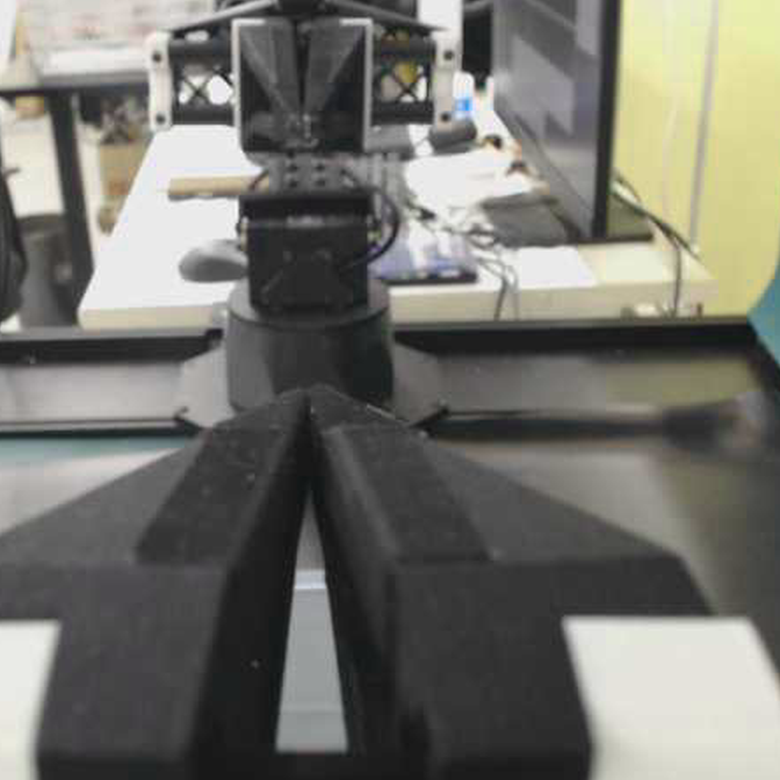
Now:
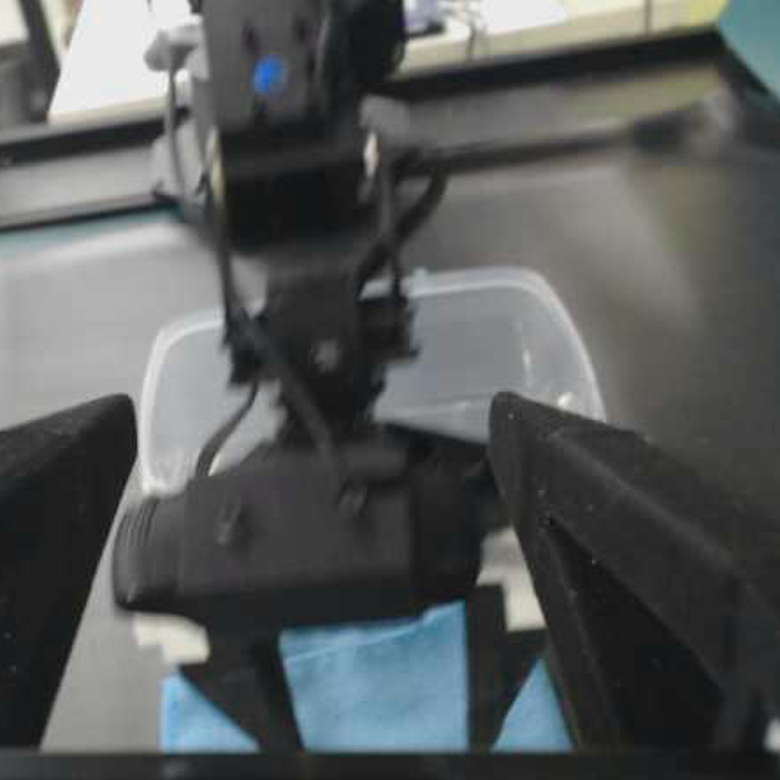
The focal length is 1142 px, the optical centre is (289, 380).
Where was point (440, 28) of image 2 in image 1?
[472, 277]
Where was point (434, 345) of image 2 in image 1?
hidden
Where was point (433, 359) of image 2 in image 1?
hidden
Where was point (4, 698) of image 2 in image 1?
on the gripper
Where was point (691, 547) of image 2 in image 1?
on the gripper
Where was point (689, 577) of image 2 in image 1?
on the gripper
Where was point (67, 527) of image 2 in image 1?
on the gripper
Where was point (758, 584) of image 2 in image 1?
on the gripper
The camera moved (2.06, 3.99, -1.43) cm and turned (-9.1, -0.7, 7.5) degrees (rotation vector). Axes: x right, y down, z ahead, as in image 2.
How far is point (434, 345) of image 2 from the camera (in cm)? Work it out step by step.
Same point in image 1: hidden, so can't triangulate
Depth by eye ≈ 55.5 cm
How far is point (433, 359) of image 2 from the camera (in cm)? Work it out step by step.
Same point in image 1: hidden, so can't triangulate
Depth by eye ≈ 55.8 cm
